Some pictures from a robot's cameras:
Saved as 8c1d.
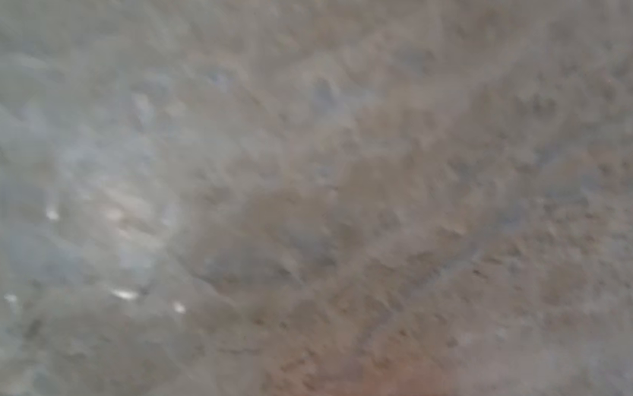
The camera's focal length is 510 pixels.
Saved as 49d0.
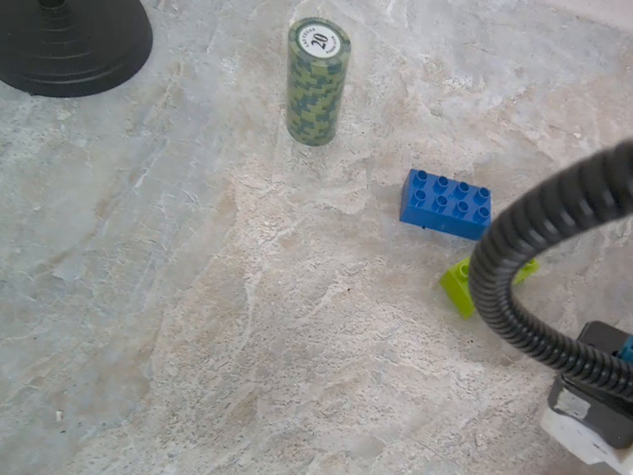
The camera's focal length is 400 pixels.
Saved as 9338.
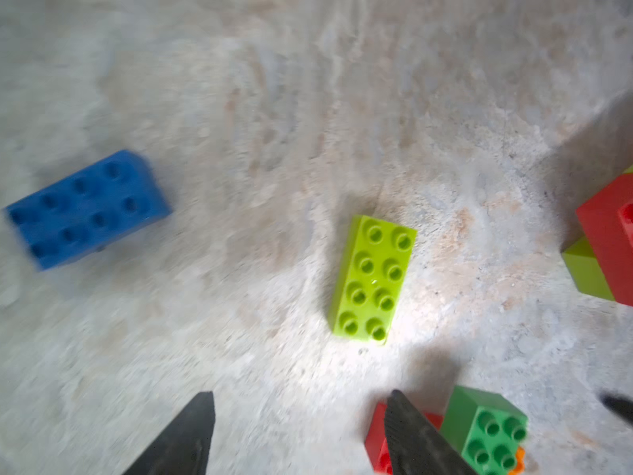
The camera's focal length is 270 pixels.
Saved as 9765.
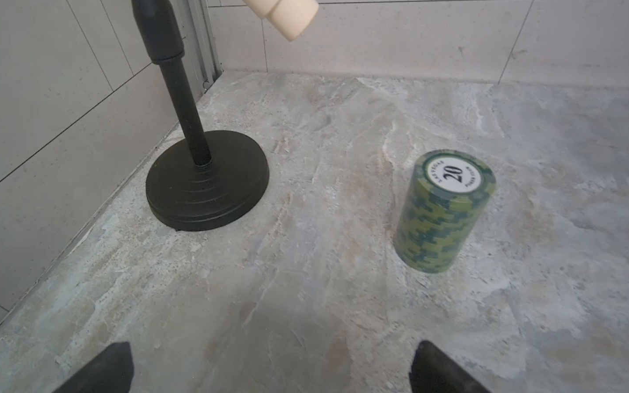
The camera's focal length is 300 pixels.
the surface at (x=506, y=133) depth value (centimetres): 30.3
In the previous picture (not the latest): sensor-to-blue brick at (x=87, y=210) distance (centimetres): 11.3
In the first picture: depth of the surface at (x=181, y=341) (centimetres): 7.7
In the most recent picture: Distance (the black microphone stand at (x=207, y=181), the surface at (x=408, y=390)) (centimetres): 19.2
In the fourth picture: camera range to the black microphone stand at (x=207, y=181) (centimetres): 24.4
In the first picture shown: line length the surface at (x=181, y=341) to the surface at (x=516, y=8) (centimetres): 6.3
